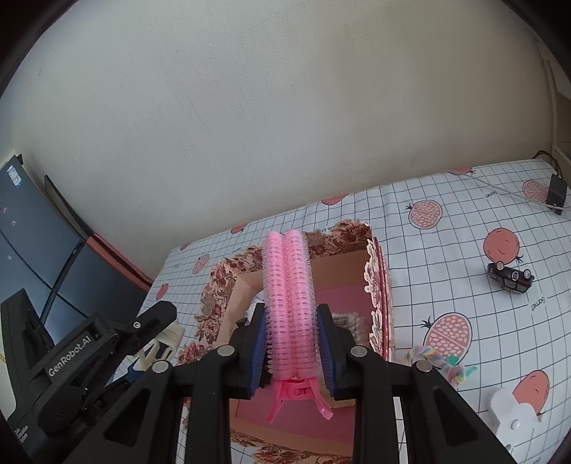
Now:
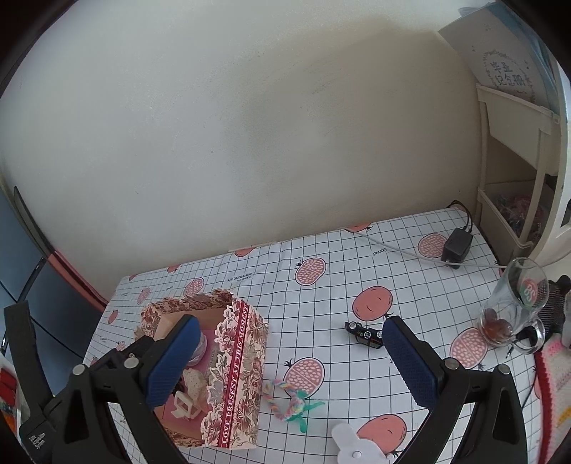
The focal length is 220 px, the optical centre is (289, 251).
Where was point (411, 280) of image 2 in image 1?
[528, 222]
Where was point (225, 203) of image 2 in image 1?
[307, 146]
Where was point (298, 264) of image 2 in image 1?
[408, 207]
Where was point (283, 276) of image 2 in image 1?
[394, 220]
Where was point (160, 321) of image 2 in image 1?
[235, 284]
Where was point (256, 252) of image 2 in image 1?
[350, 199]
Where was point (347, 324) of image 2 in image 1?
[493, 265]
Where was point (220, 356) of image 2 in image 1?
[374, 314]
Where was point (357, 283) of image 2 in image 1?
[480, 225]
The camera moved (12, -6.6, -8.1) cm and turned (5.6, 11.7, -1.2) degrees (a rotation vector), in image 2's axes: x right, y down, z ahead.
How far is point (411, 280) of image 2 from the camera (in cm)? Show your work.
Same point in image 1: (528, 222)
Lens distortion: too large to triangulate
Depth by eye ≈ 33.8 cm
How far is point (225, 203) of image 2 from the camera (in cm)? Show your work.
Same point in image 1: (307, 146)
Lens distortion: too large to triangulate
Depth by eye ≈ 55.4 cm
